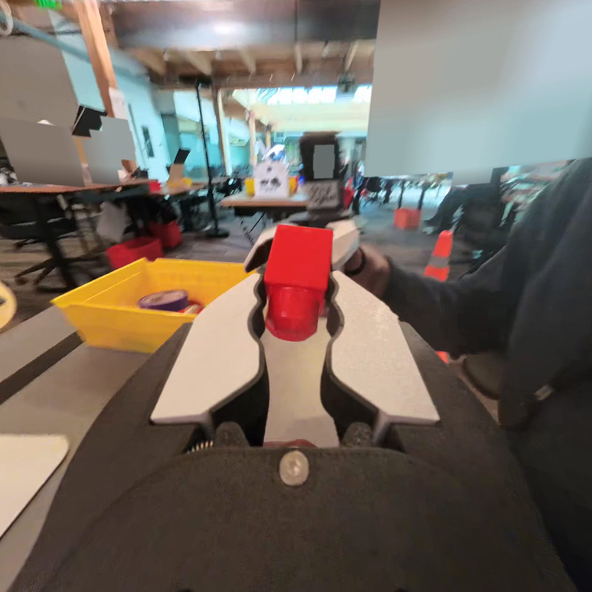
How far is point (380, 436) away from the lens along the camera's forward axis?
6.3cm

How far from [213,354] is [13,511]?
0.351 meters

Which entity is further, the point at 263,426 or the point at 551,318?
the point at 263,426

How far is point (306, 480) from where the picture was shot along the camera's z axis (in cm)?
4.8

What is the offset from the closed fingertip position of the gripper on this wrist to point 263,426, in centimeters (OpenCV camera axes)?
(-4.2, 17.8, 17.6)

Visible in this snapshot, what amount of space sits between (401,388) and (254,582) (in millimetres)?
50

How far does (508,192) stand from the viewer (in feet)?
7.560

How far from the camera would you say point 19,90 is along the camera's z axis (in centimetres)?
483.8

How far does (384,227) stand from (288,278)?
15.328 ft

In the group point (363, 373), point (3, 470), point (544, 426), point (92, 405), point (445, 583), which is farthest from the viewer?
point (92, 405)

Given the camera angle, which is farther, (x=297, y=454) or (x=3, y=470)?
(x=3, y=470)

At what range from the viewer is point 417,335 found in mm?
87

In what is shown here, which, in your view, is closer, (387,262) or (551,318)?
(551,318)

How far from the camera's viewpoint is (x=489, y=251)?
216.2cm

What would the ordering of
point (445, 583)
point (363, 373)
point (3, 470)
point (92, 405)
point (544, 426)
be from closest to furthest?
1. point (445, 583)
2. point (363, 373)
3. point (544, 426)
4. point (3, 470)
5. point (92, 405)

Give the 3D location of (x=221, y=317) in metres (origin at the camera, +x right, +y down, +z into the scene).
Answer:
(-0.028, 0.008, 0.094)

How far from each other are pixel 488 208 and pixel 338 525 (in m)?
2.681

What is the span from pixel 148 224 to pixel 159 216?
0.206m

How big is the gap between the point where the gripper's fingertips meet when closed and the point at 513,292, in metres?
0.332

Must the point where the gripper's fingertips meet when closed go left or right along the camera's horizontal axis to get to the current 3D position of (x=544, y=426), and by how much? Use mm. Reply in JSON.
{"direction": "right", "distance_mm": 224}

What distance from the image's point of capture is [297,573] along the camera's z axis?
0.037m

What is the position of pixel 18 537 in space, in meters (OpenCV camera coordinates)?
(-0.252, 0.220, 0.226)

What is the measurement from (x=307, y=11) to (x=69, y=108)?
5044 mm

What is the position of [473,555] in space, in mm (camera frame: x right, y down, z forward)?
(28, 41, 39)

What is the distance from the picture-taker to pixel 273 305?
12.1cm

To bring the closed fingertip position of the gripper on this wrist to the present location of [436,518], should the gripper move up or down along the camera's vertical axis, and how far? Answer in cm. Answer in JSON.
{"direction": "down", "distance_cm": 4.8}

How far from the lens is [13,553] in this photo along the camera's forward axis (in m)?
0.217
